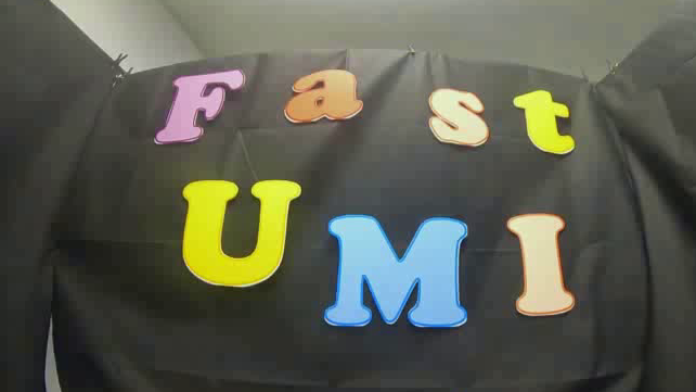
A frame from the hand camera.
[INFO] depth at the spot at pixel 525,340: 28.8 inches
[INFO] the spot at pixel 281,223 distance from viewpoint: 36.2 inches
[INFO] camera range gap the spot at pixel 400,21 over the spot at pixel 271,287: 58.9 inches
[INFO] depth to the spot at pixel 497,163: 37.8 inches
